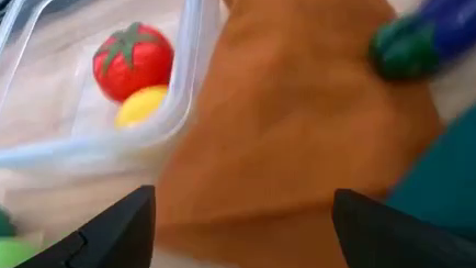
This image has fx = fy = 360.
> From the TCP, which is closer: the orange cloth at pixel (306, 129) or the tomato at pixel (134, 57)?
the orange cloth
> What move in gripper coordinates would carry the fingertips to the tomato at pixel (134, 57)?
left: 5.6 cm / up: 2.8 cm / forward: 12.7 cm
